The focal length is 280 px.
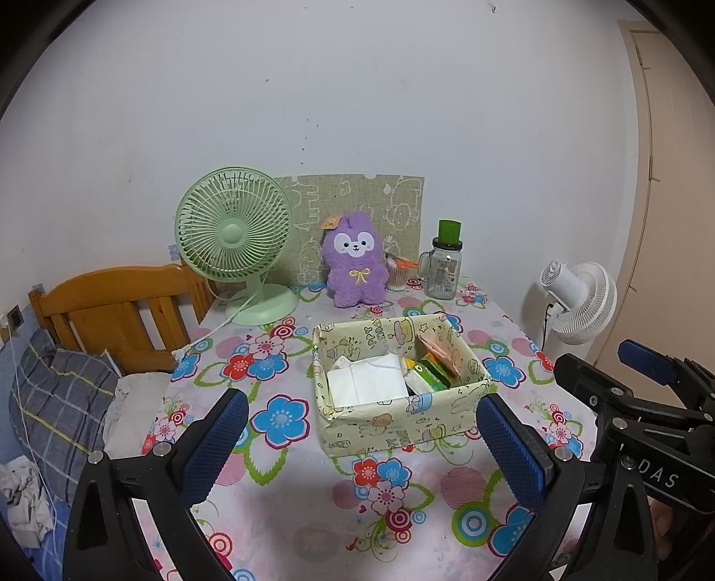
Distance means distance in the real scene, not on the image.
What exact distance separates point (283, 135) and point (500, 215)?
2.080 feet

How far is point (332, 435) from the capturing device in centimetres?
26.6

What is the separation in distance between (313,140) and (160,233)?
46.7 cm

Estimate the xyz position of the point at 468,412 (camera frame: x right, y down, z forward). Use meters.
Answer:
(0.128, 0.120, 0.296)

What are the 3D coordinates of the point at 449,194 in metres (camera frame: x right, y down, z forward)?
(0.237, -0.316, 0.659)

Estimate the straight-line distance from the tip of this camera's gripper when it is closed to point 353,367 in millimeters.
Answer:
192

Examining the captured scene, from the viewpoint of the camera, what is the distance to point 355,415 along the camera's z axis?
0.818 ft

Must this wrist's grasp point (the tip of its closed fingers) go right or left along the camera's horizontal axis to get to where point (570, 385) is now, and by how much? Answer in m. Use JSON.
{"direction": "right", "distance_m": 0.111}

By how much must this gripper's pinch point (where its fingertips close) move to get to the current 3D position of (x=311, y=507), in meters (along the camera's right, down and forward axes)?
(-0.054, 0.179, 0.113)

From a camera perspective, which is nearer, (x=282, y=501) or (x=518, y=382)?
(x=282, y=501)

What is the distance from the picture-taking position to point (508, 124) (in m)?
0.564

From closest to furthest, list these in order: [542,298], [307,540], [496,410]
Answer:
[496,410], [307,540], [542,298]

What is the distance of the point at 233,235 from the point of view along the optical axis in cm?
40.8

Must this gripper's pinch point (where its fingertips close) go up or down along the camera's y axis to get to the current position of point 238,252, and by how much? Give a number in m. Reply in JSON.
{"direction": "up", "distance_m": 0.138}

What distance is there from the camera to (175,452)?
0.062m

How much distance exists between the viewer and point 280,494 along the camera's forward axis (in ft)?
0.834

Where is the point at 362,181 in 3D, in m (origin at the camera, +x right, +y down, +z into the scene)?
(0.004, -0.318, 0.615)

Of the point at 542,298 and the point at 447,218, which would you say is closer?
the point at 447,218

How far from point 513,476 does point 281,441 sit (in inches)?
12.33

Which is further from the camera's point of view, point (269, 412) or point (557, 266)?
point (557, 266)

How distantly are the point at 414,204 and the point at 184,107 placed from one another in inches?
25.88

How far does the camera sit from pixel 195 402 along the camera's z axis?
0.360 meters

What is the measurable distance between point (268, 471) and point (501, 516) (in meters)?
0.280

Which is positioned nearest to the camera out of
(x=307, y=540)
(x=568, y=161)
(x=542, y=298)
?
(x=307, y=540)

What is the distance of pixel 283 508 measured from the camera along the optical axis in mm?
238

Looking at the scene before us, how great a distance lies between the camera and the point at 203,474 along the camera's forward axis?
0.219ft

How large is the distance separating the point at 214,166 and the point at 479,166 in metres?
0.688
